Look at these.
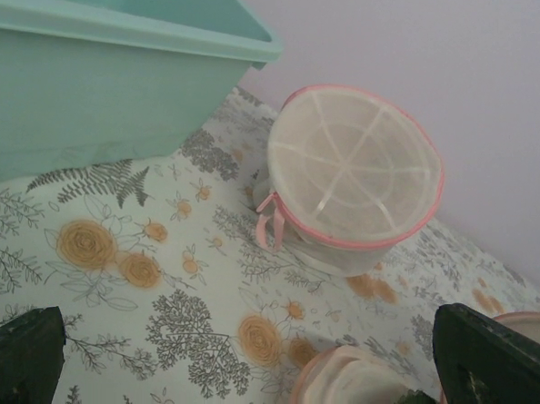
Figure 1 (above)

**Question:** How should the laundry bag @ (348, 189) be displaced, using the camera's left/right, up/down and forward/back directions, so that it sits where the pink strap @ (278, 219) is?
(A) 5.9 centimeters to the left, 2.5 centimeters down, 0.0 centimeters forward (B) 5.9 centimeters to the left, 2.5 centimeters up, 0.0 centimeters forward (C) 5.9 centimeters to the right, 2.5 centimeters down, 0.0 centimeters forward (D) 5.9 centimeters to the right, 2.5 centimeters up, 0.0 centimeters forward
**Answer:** (A)

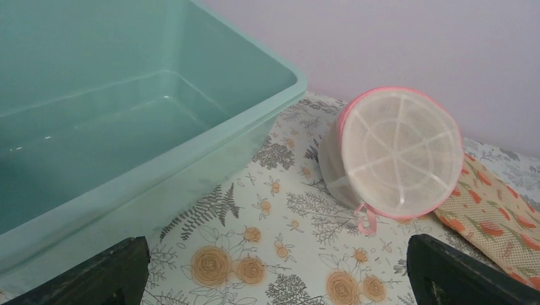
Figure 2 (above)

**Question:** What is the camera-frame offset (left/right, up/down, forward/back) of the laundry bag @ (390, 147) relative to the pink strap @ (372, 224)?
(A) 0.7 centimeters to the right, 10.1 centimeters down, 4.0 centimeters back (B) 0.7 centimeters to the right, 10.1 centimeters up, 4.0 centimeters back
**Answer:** (B)

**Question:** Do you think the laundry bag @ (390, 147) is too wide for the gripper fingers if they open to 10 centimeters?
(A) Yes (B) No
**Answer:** (A)

